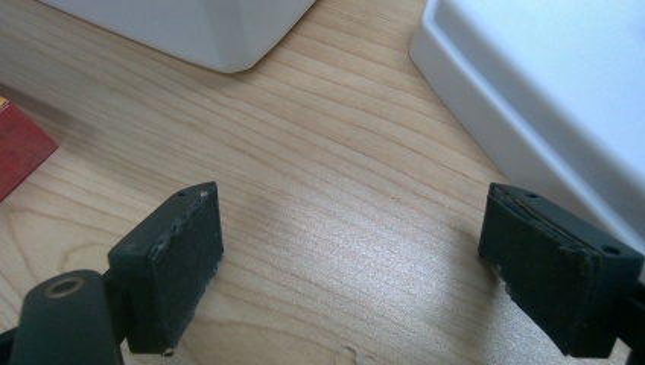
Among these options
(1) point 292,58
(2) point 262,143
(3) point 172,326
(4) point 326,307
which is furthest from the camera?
(1) point 292,58

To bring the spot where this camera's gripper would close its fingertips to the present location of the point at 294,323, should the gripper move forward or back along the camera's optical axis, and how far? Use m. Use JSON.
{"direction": "back", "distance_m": 0.018}

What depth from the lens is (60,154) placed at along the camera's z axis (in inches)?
4.75

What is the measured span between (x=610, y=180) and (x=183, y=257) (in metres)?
0.11

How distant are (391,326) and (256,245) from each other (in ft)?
0.15

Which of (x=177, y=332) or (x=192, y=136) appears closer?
(x=177, y=332)

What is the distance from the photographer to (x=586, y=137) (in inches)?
3.58

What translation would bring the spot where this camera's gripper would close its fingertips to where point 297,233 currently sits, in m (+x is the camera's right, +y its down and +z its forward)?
(-0.017, 0.010, -0.005)

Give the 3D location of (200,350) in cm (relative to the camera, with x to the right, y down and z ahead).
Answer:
(-3.4, 4.7, 9.1)

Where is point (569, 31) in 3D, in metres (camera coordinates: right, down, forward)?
(0.083, -0.050, 0.109)

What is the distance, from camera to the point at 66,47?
14.7cm

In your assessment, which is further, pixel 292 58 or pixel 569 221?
pixel 292 58

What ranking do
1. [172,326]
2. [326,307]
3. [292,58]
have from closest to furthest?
[172,326] < [326,307] < [292,58]

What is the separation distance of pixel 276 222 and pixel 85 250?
61mm

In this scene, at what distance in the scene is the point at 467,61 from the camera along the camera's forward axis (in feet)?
0.38

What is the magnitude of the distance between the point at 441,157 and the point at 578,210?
1.71 inches

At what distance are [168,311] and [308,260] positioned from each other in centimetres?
4.7

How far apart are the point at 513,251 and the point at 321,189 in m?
0.06

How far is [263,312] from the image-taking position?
0.315 feet

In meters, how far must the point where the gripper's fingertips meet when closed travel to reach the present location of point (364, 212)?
0.007

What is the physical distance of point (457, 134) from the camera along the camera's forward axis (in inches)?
4.92

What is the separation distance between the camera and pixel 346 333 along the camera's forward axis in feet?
0.31

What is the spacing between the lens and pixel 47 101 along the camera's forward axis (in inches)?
5.22

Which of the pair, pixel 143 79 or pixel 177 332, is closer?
pixel 177 332

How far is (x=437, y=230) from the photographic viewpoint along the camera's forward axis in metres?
0.11

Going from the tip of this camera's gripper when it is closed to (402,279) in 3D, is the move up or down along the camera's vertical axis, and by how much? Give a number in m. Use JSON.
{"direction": "down", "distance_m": 0.023}

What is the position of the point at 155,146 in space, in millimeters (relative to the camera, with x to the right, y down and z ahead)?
(-62, -13, 122)
